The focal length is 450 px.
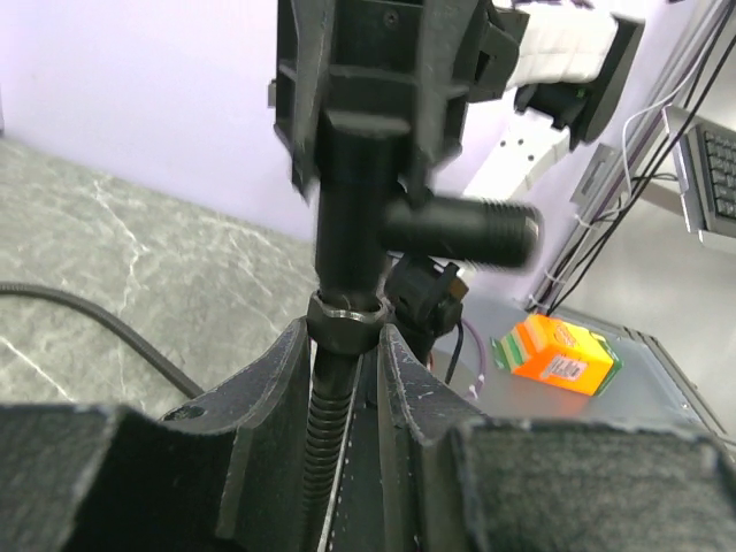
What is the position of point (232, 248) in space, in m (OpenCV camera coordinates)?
(-0.205, -0.046, 0.690)

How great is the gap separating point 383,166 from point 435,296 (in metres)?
0.372

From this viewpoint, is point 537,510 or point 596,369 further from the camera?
point 596,369

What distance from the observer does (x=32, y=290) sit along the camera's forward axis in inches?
18.94

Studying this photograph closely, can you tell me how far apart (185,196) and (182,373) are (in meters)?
0.464

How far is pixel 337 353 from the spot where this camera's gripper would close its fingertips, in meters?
0.014

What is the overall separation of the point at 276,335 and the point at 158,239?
0.248 m

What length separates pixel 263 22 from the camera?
2.212 feet

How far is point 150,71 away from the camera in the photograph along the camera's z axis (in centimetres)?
72.3

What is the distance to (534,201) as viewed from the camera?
773 millimetres

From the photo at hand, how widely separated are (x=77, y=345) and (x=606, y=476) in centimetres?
51.5

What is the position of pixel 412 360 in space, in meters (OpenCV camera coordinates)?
(0.011, 0.020, 0.109)

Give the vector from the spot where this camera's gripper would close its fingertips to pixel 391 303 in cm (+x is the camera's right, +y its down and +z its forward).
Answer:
(3.5, 1.0, 37.2)

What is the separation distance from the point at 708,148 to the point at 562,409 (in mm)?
384

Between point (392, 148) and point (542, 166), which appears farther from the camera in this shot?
point (542, 166)

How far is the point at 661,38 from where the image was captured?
652 millimetres

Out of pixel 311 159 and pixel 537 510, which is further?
pixel 311 159

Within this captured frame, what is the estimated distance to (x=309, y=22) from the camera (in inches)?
4.91

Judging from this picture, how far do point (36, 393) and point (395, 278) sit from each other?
0.354 metres

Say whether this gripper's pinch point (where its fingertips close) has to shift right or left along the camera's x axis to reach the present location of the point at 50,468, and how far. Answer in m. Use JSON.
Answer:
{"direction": "left", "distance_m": 0.016}

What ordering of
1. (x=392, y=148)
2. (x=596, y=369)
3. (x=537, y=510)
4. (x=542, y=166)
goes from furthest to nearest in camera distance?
1. (x=596, y=369)
2. (x=542, y=166)
3. (x=392, y=148)
4. (x=537, y=510)

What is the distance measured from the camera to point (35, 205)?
622 mm

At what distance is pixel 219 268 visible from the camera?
2.078 feet

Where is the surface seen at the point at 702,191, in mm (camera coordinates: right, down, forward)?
(413, -107, 547)

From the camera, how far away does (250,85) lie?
718 mm

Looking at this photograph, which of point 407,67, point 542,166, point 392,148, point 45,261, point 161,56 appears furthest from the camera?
point 161,56

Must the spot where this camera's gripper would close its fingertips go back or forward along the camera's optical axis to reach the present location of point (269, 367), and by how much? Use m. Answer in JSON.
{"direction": "back", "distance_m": 0.048}
